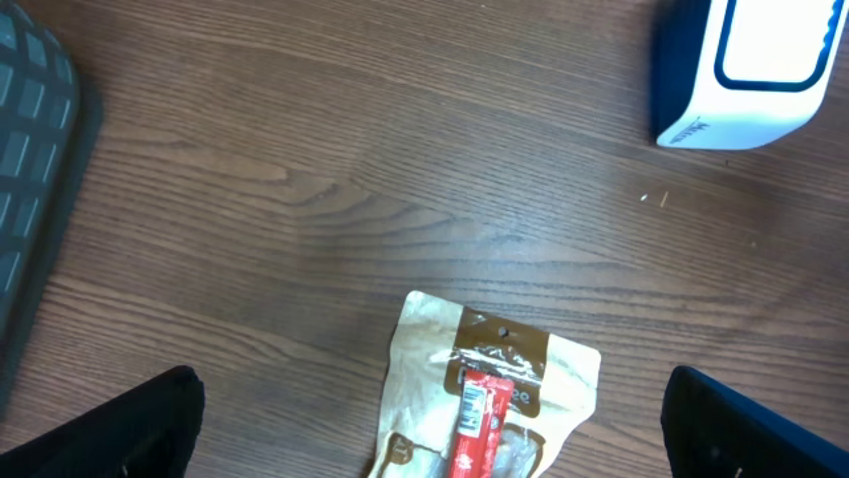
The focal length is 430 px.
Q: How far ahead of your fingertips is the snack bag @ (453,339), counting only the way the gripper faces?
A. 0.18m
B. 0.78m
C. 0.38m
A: A. 0.18m
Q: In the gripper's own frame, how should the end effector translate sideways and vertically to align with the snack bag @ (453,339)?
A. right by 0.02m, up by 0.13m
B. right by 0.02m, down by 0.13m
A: B. right by 0.02m, down by 0.13m
